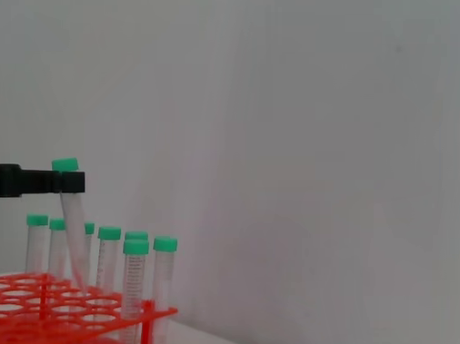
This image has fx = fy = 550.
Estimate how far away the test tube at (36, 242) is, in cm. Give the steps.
True span ≈ 5.7 cm
Endpoints: (36, 272), (37, 214)
Span in the image = √((37 − 36)² + (272 − 214)²) = 58 px
Depth = focal length × true span ÷ span in the image = 550 × 5.7 ÷ 58 = 54.1 cm
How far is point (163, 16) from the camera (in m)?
0.67
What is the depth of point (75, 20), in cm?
76.6
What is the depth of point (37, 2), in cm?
81.8
